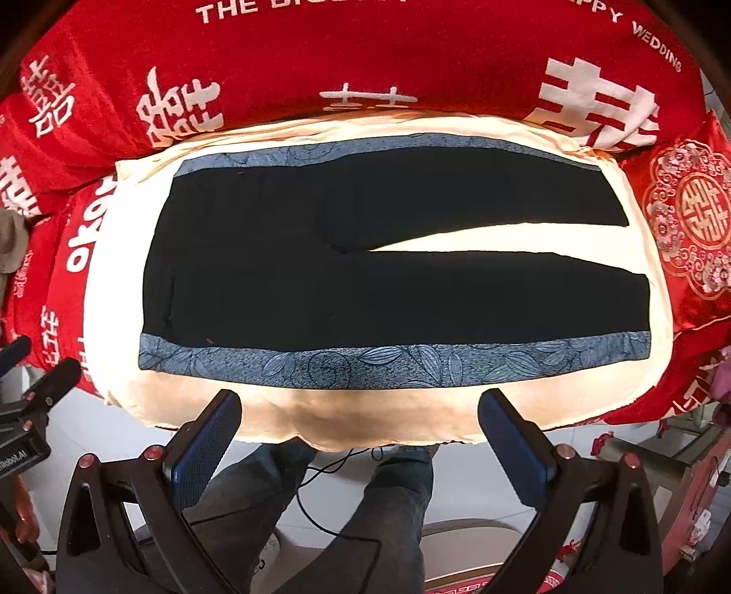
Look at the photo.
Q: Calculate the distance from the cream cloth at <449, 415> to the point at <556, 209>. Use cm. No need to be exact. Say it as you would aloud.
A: thirty-three centimetres
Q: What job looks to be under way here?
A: Handling or folding a garment
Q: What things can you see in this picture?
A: A pair of dark trousers on a cream cloth, red fabric with white writing, a red cushion, black gripper arms, cables and a person's legs.
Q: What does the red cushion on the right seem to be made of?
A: Shiny, satin-like fabric with embroidery
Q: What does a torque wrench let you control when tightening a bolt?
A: How much turning force is applied
